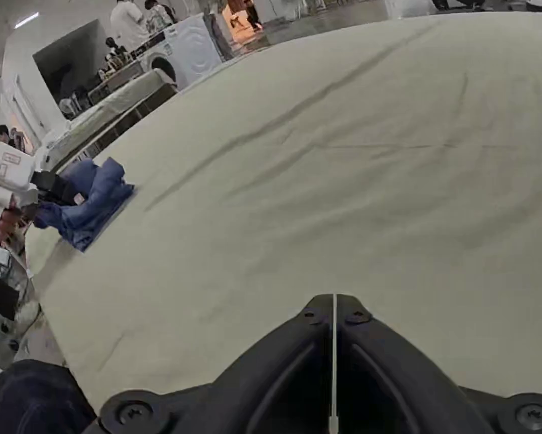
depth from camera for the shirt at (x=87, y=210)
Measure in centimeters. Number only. 43.9
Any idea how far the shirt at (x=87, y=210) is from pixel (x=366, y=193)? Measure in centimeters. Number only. 44.8
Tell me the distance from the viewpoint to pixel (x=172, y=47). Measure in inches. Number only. 90.8
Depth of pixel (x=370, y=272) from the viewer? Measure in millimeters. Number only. 185
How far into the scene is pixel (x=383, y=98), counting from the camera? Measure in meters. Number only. 0.352
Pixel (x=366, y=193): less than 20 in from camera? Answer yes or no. yes
